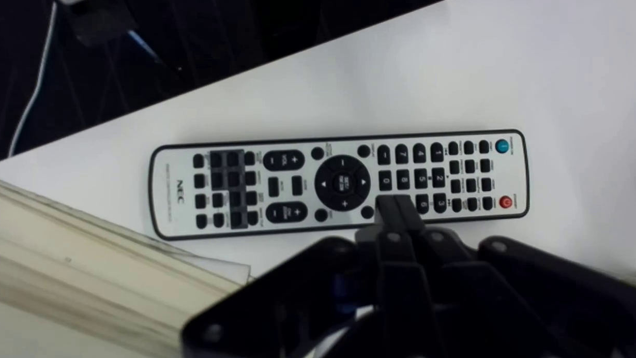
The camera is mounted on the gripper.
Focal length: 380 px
1. Is the gap between the camera and the table located at [578, 119] smaller than 50 cm? Answer yes or no.
yes
2. How far does the camera sit from the remote located at [308, 184]? I need it in centimetres.
20.2 cm
